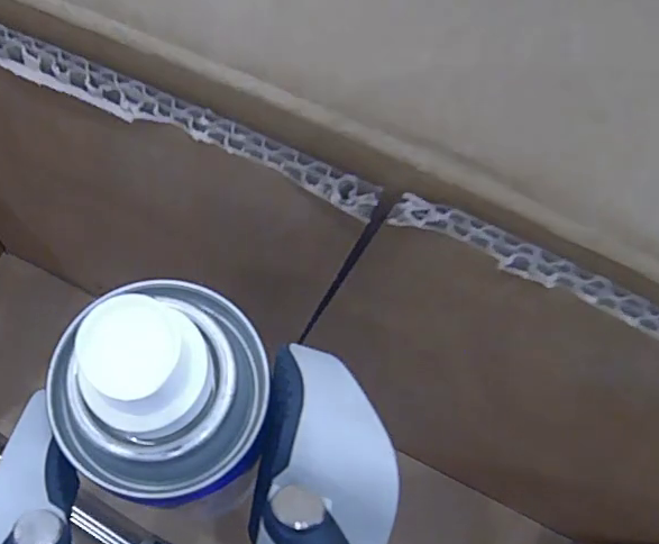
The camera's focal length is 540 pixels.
1. What's the camera depth reading for pixel [204, 143] in metres? Digits only.
0.105
2. What's the camera depth reading for the spray can seen at [150, 370] in metres? Digits only.
0.082
3. What's the camera depth reading for pixel [126, 66] in metres? Digits only.
0.103
4. What's the camera depth reading for pixel [431, 117] in metres? Digits only.
0.100
